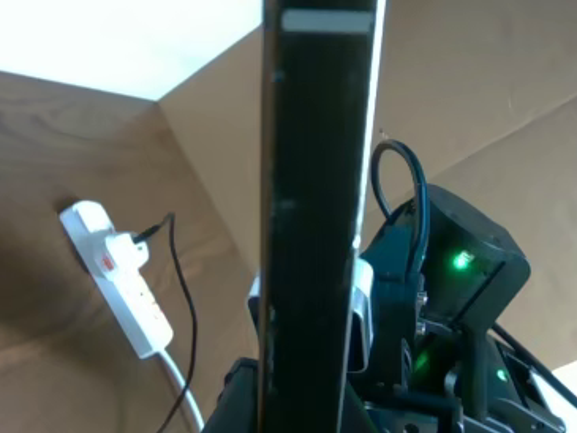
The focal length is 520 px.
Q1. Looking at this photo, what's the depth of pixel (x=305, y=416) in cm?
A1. 6.6 cm

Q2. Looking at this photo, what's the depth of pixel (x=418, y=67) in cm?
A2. 88.9 cm

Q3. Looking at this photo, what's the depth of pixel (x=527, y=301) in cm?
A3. 88.3 cm

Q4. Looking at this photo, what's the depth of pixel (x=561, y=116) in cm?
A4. 83.3 cm

